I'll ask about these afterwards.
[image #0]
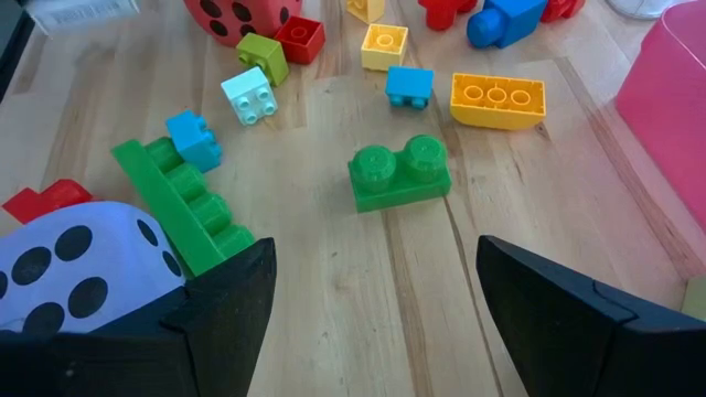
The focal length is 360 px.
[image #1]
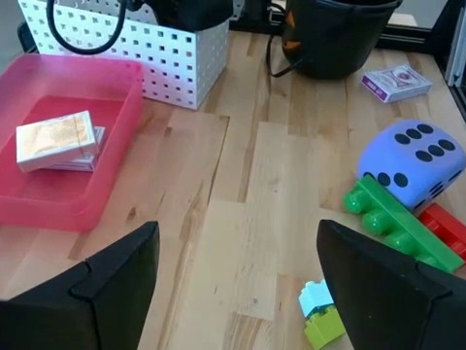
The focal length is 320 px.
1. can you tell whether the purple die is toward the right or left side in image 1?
right
